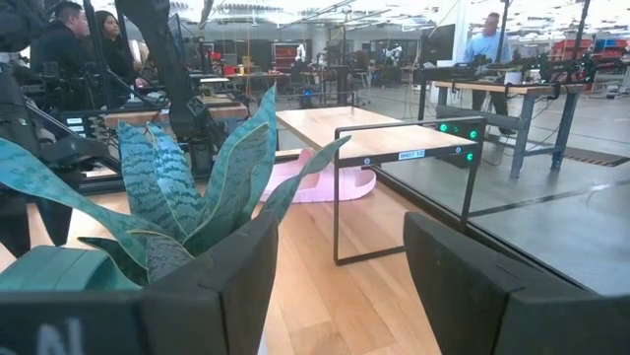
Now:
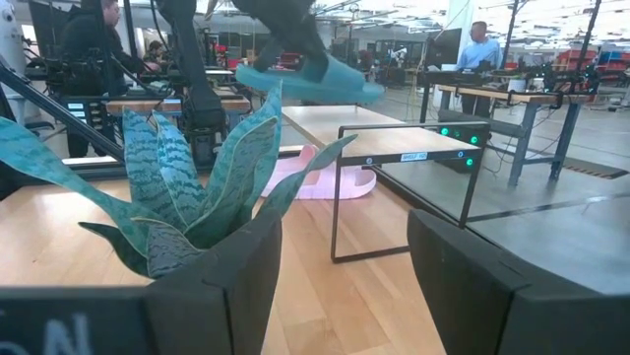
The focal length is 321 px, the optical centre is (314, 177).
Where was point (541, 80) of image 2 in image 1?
[537, 71]
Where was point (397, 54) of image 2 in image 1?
[392, 53]
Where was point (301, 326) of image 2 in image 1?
[307, 330]
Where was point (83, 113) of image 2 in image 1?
[82, 128]
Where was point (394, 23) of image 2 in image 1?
[387, 22]
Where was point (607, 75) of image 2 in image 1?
[604, 63]
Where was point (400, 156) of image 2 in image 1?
[397, 155]
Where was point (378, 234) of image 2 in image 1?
[381, 233]
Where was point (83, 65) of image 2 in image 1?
[80, 80]
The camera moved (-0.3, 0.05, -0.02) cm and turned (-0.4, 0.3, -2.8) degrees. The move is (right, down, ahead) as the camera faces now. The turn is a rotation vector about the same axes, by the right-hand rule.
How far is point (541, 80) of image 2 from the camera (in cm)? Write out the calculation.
In image 1: (537, 71)
Lens distortion: small
With the camera's turn undone = (537, 71) rotated by (0.4, -0.3, 2.8) degrees = (540, 80)
Shift in x = 540 - 541 = -1 px, too small to triangulate
Depth ≈ 323.1 cm
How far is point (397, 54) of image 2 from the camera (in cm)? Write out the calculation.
In image 1: (392, 53)
Lens distortion: small
With the camera's turn undone = (392, 53) rotated by (0.4, -0.3, 2.8) degrees = (396, 55)
Shift in x = 396 - 397 = -1 px, too small to triangulate
Depth ≈ 398.1 cm
